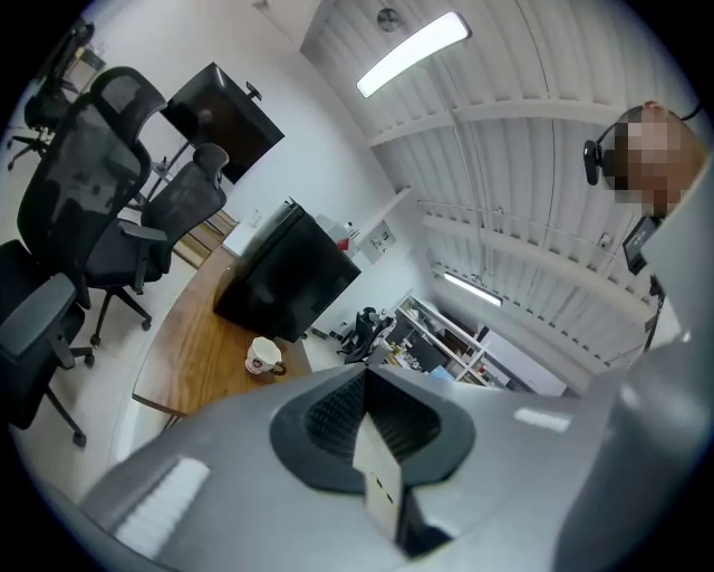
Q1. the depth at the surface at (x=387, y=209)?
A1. 244 centimeters

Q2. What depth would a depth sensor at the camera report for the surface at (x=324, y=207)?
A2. 212 centimeters

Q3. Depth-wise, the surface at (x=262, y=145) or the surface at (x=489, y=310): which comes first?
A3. the surface at (x=262, y=145)

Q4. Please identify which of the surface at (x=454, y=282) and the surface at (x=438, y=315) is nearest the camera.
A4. the surface at (x=454, y=282)

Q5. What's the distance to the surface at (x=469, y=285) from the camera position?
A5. 256 centimeters

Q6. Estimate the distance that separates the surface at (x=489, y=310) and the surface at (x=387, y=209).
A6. 303 centimeters

